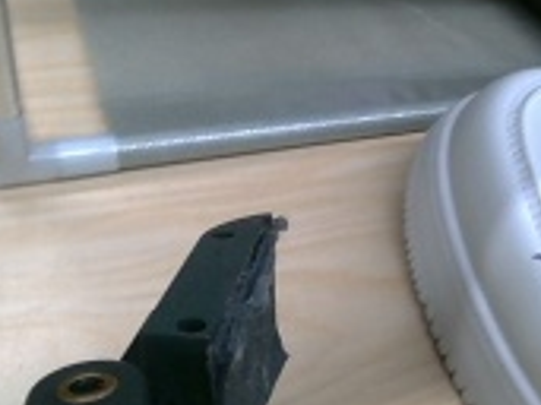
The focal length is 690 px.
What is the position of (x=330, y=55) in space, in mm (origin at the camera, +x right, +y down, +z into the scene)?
(24, -56, 266)

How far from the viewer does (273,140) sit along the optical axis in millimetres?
235

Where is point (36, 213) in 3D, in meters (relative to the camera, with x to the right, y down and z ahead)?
(-0.066, 0.004, 0.209)

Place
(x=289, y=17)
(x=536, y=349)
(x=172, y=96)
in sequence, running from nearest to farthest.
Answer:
(x=536, y=349) < (x=172, y=96) < (x=289, y=17)

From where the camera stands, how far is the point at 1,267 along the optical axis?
0.196 metres

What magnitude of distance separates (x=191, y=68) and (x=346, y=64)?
5.8cm

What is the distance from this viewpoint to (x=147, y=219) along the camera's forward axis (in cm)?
21.4

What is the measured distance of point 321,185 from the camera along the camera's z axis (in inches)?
9.20

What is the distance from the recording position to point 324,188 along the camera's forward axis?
233 mm

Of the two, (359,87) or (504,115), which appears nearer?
(504,115)

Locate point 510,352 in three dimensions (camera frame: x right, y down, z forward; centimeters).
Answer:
(6.0, 3.8, 16.4)

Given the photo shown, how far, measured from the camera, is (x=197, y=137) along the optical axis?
8.88 inches

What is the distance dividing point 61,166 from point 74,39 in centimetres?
5.9

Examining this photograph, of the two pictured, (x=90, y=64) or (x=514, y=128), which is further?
(x=90, y=64)

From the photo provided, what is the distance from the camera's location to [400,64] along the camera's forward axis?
27.0 centimetres

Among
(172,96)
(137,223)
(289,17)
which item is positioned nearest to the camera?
(137,223)

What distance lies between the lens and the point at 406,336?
7.99 inches

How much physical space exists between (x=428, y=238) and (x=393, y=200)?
4.1 centimetres

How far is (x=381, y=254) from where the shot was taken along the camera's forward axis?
22.0 cm

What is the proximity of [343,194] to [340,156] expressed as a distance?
1.7 centimetres

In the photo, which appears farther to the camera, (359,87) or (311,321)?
(359,87)

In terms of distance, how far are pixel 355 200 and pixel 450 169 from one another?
4.7 cm
